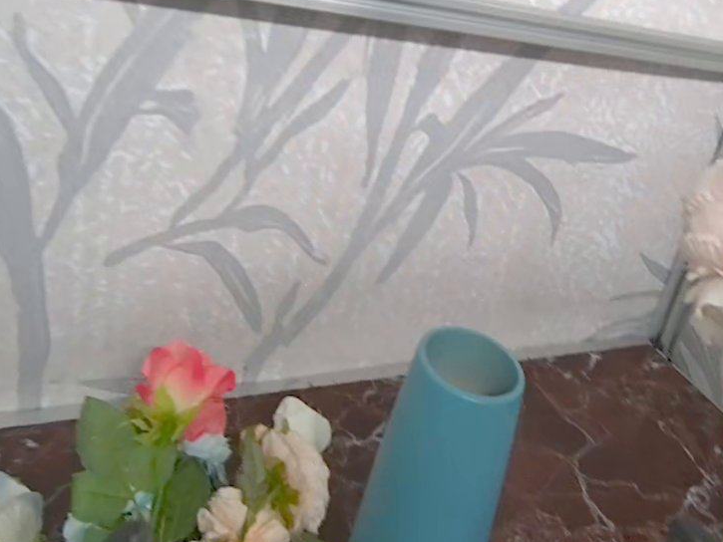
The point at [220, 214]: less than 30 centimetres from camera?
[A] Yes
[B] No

B

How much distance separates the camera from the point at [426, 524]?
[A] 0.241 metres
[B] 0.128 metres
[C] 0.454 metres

C

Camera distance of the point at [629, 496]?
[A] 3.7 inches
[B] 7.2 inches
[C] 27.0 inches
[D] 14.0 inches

C

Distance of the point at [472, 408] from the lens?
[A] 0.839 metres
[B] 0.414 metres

B

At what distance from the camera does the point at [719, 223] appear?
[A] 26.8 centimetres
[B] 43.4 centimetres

A

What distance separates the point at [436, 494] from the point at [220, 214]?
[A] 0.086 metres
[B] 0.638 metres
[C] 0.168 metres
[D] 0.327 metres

D

